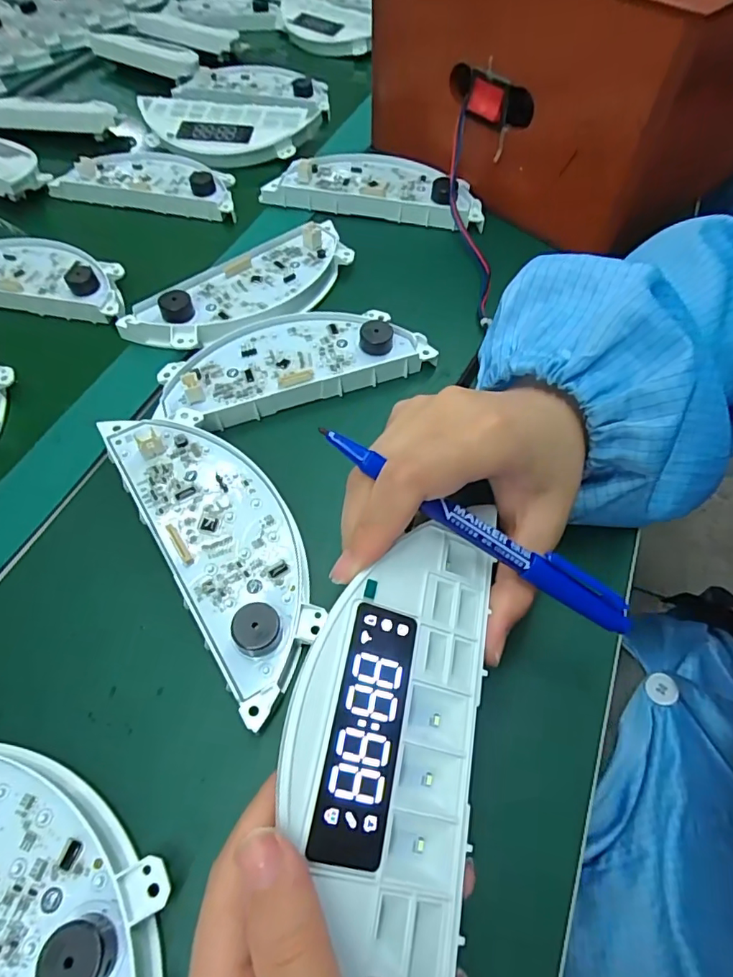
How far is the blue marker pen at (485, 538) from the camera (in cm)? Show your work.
Edges: (325, 438), (628, 619)
Physical size across the line of sight: about 13.2 cm
Apparent size = sqrt((628 - 325)^2 + (619 - 438)^2) = 353 px
Focal length: about 510 px
Depth = focal length * physical size / apparent size = 510 * 13.2 / 353 = 19.1 cm
